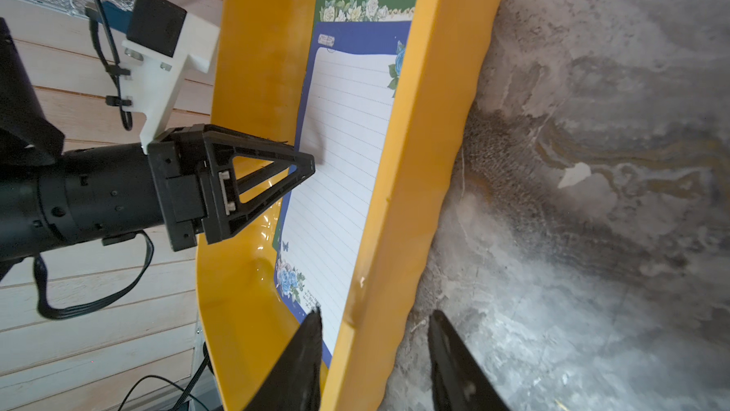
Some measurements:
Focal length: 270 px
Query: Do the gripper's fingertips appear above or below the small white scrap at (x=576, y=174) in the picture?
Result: below
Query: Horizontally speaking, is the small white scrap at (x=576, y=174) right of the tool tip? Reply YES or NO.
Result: YES
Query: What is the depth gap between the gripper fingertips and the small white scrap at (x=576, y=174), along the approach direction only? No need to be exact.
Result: 0.04 metres
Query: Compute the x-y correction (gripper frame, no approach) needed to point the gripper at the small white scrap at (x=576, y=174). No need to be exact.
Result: right by 0.08 metres / up by 0.04 metres
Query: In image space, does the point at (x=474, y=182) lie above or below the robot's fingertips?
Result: above
